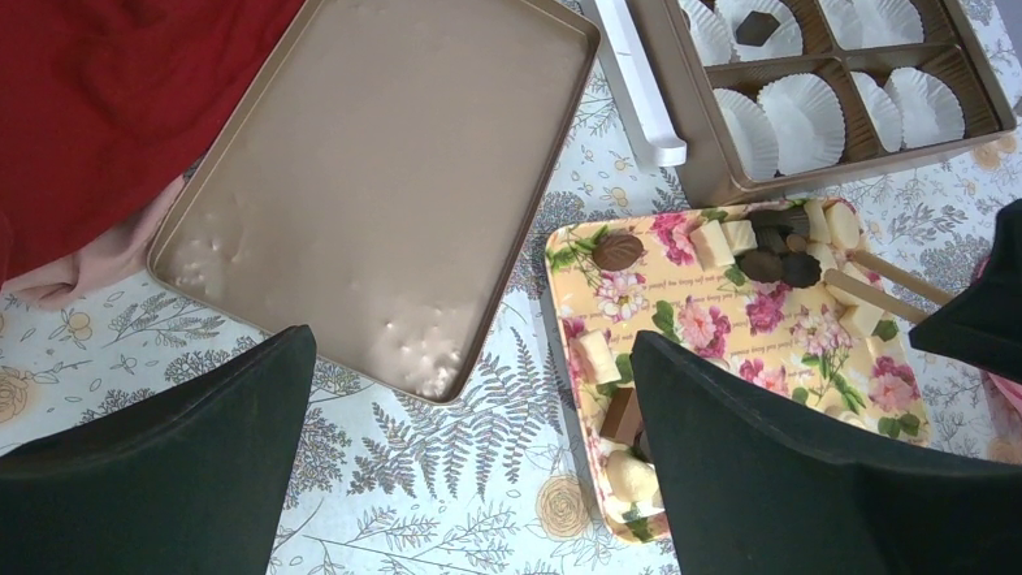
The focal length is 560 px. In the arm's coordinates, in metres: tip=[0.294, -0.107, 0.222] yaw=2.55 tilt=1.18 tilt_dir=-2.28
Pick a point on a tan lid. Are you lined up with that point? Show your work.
Tan lid: pixel (386, 146)
Spot straight below the gripper: (386, 393)
Gap right in the image ~ -0.009 m
Gap up in the image ~ 0.166 m
Image right, in the arm's axes = (cos(yaw), sin(yaw)) = (cos(2.55), sin(2.55)) = (-0.830, 0.558)
Image up, in the arm's axes = (-sin(yaw), cos(yaw)) = (-0.558, -0.830)
Move = gap right * image right + gap up * image up = -0.009 * (-0.830, 0.558) + 0.166 * (-0.558, -0.830) = (-0.085, -0.143) m
Target = tip + move = (0.294, -0.107) + (-0.085, -0.143) = (0.209, -0.250) m
Distance to move = sqrt((-0.085)**2 + (-0.143)**2) = 0.166 m
Lined up (within 0.02 m)? 0.166 >= 0.02, so no
